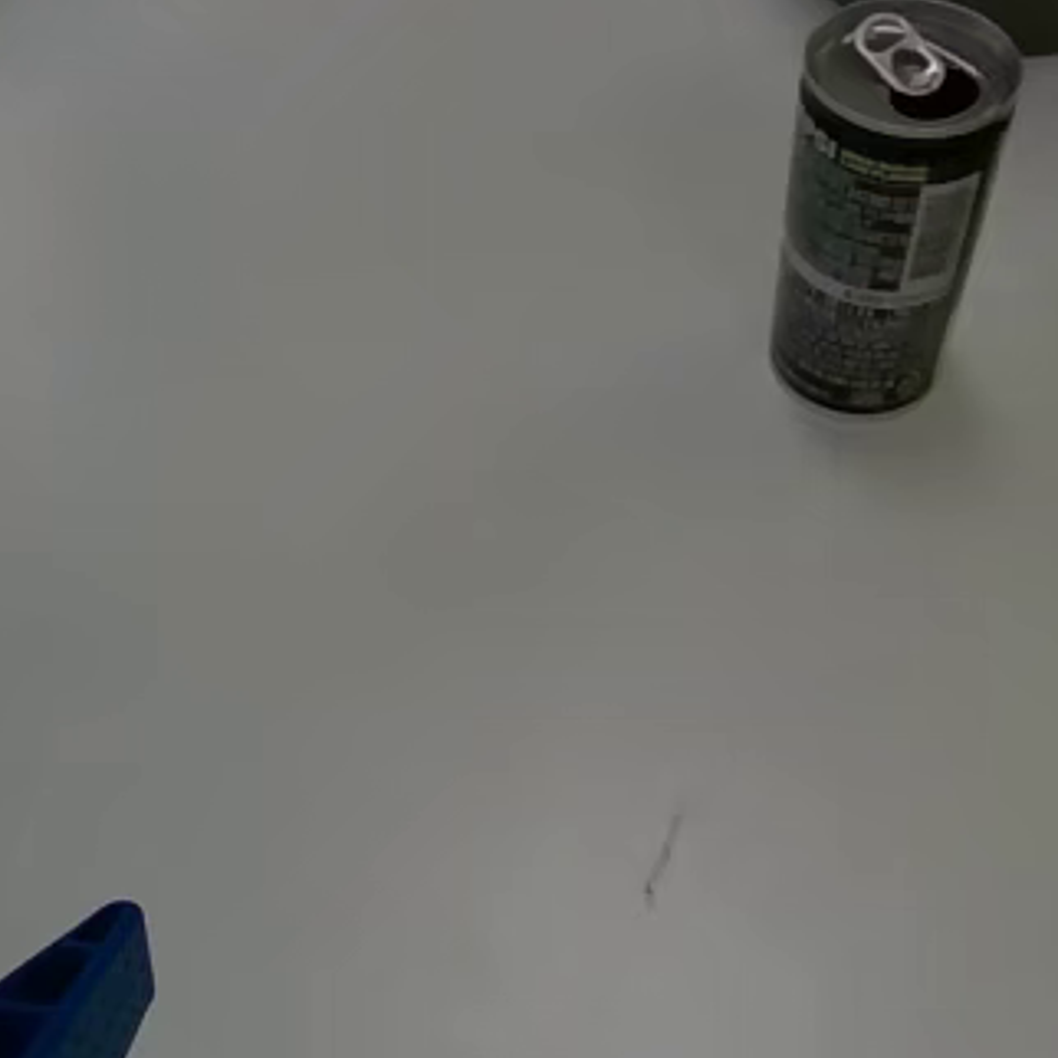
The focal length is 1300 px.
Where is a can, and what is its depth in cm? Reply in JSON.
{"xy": [895, 133], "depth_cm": 29.7}
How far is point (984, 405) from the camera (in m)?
0.38
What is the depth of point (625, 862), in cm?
30.2
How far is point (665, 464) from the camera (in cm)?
36.8
